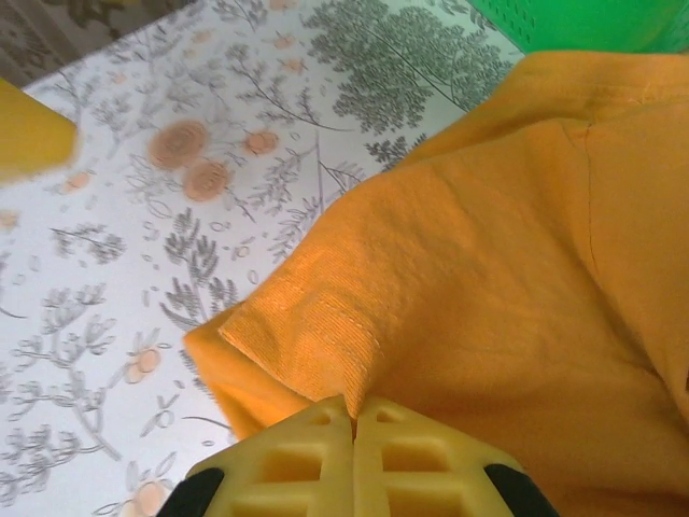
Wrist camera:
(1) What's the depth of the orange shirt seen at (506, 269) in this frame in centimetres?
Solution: 14.7 cm
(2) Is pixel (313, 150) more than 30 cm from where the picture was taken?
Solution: no
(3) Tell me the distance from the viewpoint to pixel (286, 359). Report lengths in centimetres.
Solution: 10.3 cm
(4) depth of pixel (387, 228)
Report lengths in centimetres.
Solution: 11.8 cm
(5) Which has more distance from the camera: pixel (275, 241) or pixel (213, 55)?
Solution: pixel (213, 55)
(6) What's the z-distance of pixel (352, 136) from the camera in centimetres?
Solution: 23.9 cm
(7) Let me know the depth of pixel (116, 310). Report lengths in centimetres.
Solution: 21.0 cm
